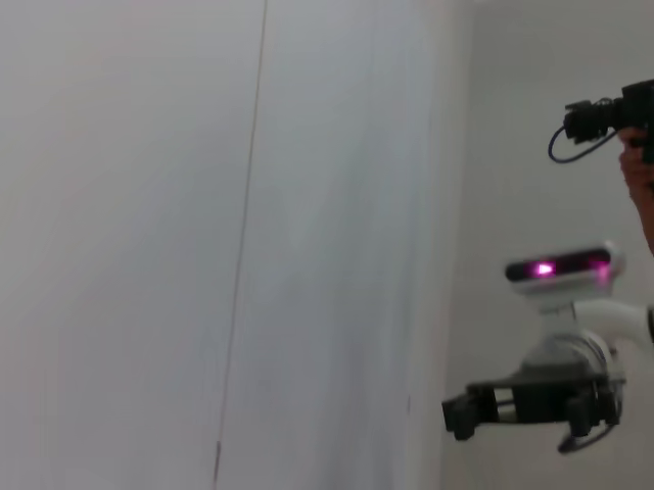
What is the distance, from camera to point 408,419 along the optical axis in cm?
129.8

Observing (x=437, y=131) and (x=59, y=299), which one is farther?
(x=437, y=131)

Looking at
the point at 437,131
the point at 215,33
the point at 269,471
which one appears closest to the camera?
the point at 215,33

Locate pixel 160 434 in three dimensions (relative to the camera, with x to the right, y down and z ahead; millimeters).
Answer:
(-151, 176, 590)

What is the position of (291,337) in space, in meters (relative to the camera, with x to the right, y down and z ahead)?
(-0.038, 0.116, 0.804)

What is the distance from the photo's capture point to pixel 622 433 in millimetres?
1440

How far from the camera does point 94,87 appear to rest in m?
0.49

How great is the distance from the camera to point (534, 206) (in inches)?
60.72

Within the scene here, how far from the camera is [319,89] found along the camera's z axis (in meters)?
0.83

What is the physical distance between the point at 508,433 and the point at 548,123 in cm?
76.7

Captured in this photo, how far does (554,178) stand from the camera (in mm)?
1534

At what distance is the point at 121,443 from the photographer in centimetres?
54.3

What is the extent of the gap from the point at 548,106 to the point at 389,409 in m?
0.87

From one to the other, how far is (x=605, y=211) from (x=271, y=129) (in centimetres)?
106.2

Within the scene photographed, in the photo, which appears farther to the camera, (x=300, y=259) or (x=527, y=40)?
(x=527, y=40)

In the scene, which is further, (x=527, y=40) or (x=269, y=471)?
(x=527, y=40)

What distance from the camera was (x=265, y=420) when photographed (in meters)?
0.76

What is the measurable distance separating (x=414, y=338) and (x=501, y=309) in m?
0.35

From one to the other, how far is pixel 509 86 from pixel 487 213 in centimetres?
33.1

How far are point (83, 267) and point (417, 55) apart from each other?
889 millimetres

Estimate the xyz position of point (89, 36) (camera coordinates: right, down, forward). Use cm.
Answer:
(-17.6, -16.2, 48.0)

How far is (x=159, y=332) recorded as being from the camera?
1.875 ft

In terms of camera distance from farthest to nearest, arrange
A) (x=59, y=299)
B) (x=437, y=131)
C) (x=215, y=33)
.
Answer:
1. (x=437, y=131)
2. (x=215, y=33)
3. (x=59, y=299)
